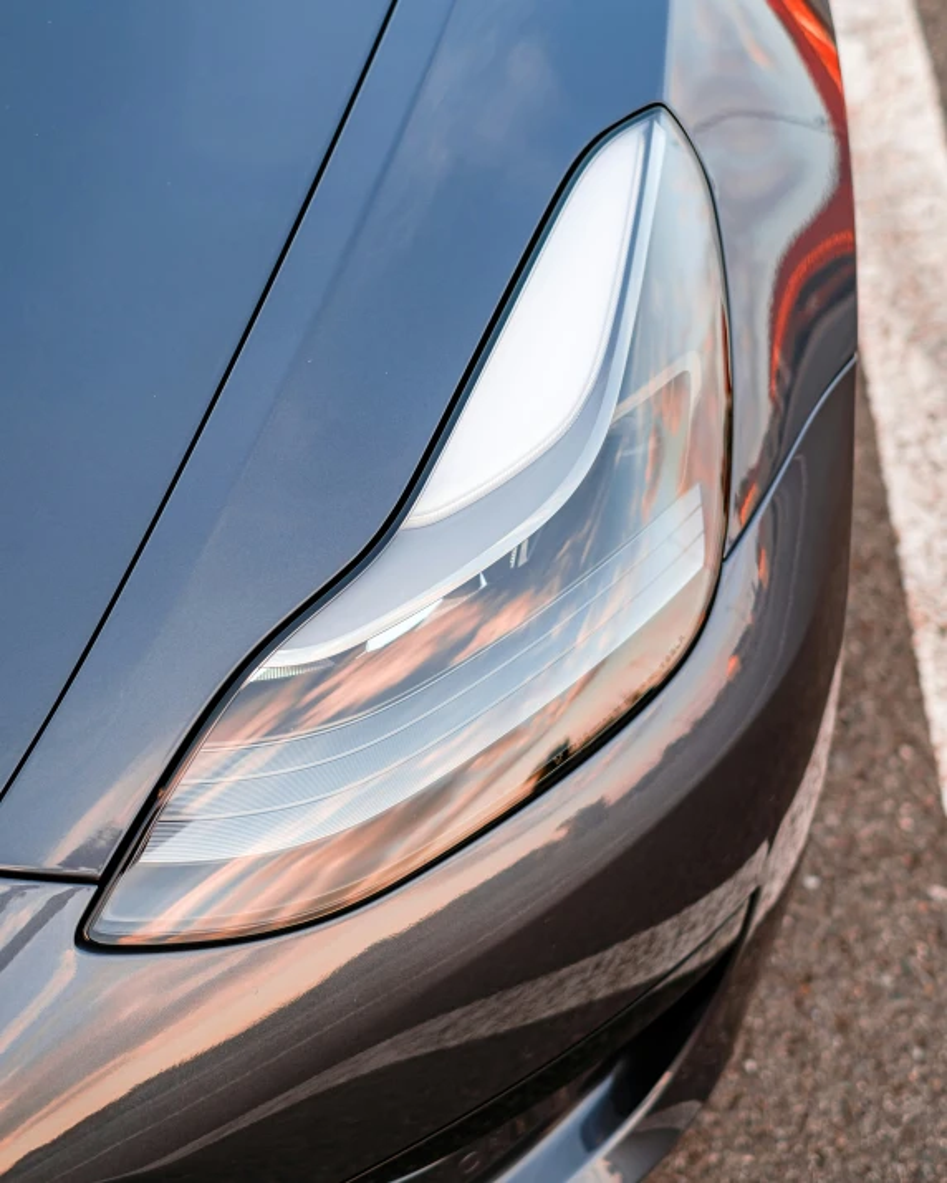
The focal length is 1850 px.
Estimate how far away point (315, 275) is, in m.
1.26
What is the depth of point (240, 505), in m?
1.22
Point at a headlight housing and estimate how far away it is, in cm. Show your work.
Pixel: (480, 583)
Edge pixels: (202, 940), (712, 212)
Size in pixels = √((712 - 202)² + (940 - 212)²) = 889 px
Actual size ≈ 58.0 cm
Distance = focal length × actual size / size in pixels = 1850 × 58.0 / 889 = 120.7 cm
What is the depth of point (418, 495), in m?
1.22
